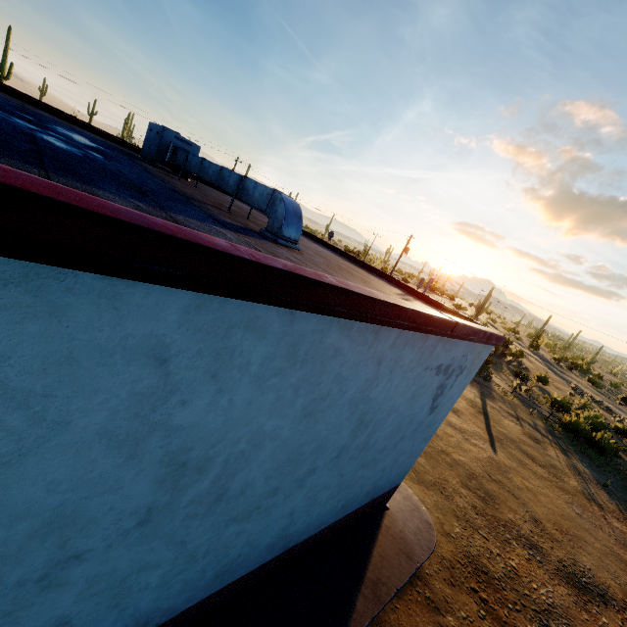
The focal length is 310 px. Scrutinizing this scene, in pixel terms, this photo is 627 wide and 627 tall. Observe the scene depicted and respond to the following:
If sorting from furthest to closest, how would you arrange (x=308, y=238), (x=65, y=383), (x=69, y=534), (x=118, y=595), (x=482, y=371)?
(x=482, y=371), (x=308, y=238), (x=118, y=595), (x=69, y=534), (x=65, y=383)

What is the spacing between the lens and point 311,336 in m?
2.62

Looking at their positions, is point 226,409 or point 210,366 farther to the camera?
point 226,409

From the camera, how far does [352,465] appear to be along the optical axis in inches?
191

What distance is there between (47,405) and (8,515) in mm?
768

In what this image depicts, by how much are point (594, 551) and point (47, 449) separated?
50.4 feet

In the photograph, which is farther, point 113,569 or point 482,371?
point 482,371

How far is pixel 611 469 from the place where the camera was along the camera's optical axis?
61.3 feet

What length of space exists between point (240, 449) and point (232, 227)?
8.65ft

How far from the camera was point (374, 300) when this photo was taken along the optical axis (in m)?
2.80

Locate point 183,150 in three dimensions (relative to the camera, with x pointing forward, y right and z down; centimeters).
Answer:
(774, -321, -403)

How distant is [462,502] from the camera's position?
9516mm

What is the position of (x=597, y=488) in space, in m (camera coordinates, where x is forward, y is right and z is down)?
(15.71, 14.21, 8.76)

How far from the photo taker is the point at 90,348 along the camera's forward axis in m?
1.57

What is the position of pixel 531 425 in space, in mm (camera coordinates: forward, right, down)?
(20422, 14200, 7307)

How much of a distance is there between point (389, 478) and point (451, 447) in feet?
23.4

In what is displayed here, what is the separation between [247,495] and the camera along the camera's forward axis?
328cm

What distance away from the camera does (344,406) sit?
12.0ft

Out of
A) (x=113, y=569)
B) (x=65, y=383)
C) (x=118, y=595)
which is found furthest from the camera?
(x=118, y=595)

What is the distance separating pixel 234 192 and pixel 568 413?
106 feet

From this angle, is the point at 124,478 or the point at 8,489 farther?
the point at 124,478

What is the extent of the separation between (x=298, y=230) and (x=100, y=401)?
387 cm

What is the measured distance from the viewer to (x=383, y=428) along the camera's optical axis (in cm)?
491
